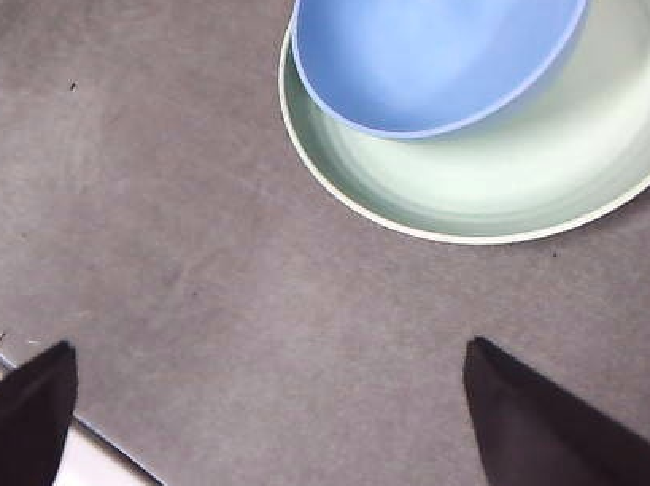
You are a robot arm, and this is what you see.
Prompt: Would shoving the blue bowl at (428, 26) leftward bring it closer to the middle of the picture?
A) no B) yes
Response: B) yes

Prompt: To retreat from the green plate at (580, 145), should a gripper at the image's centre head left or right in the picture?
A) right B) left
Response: B) left

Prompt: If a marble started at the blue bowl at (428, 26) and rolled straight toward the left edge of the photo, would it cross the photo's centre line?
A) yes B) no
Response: A) yes

